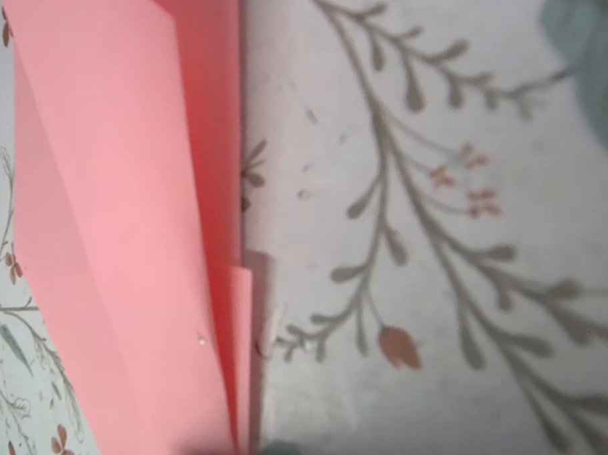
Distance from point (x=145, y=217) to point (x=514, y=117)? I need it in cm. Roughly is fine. 7 cm
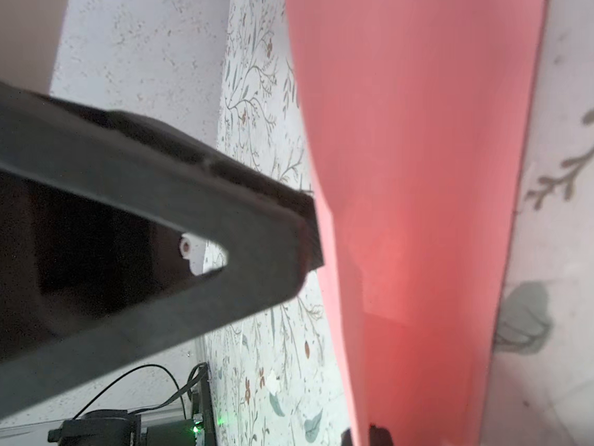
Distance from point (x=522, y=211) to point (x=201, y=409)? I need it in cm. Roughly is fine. 48 cm
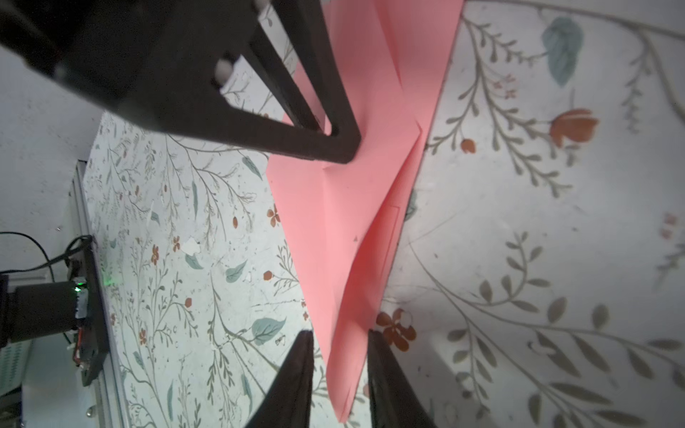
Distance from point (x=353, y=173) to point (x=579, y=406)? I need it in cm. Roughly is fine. 11 cm
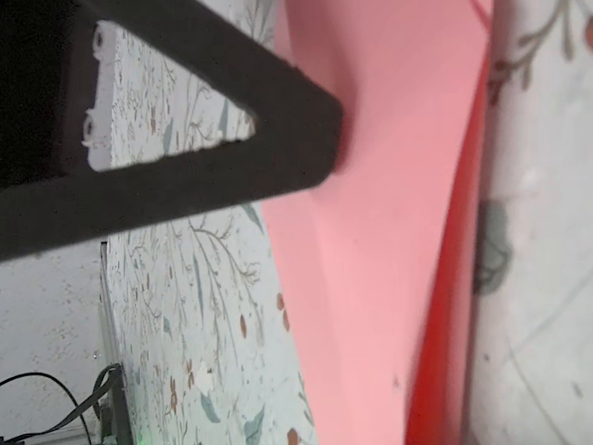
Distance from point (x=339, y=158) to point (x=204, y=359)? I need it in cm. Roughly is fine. 16 cm
